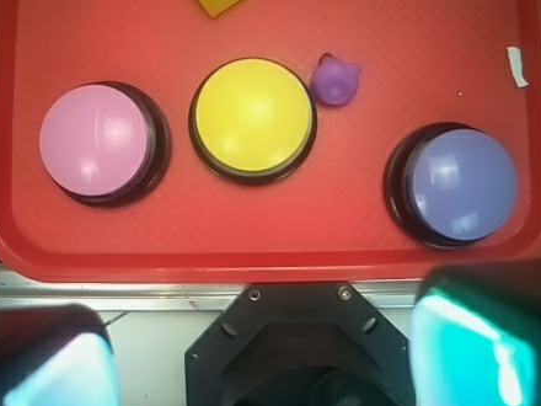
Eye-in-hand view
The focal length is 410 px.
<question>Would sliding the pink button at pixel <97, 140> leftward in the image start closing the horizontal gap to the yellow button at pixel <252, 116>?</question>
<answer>No.</answer>
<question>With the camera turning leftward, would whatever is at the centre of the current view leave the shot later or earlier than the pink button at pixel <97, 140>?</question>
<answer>Earlier.</answer>
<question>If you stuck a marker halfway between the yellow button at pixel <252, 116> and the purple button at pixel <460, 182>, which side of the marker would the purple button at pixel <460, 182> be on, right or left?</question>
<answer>Right.</answer>
